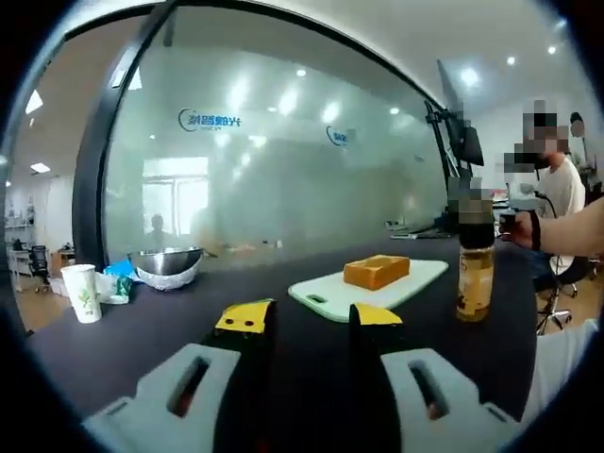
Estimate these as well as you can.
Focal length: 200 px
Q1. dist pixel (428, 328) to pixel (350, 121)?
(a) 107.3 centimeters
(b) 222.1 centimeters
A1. (a)

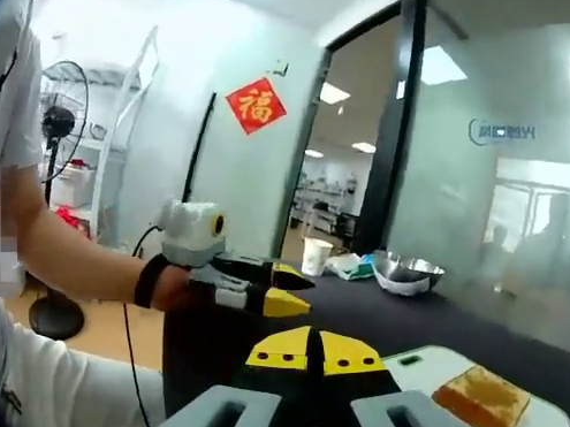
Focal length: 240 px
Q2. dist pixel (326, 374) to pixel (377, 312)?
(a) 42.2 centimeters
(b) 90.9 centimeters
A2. (a)

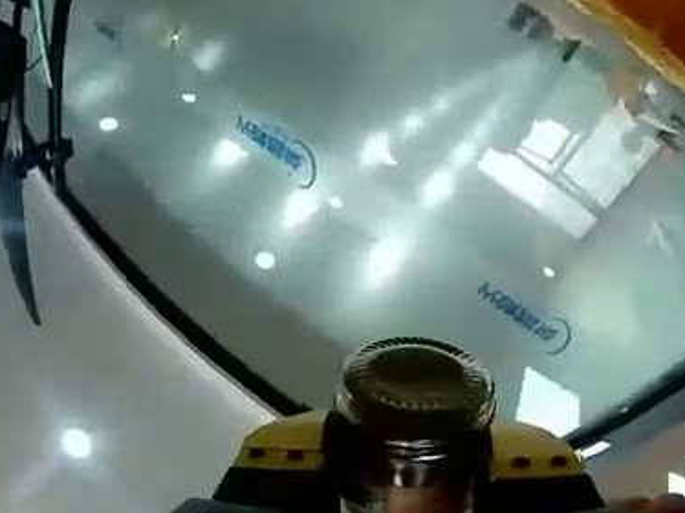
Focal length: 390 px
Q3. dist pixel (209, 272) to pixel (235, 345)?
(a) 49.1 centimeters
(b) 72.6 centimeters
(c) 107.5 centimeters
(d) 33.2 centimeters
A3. (d)

